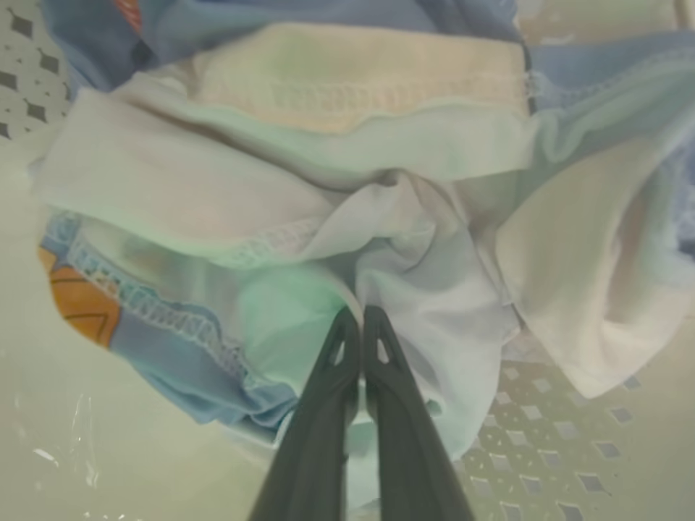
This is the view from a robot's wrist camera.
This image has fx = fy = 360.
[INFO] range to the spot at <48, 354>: 0.133 metres.
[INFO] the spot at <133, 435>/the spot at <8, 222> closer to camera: The spot at <8, 222>.
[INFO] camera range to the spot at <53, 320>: 0.135 metres.
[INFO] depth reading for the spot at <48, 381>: 0.133 metres.
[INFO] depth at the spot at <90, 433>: 0.141 metres.
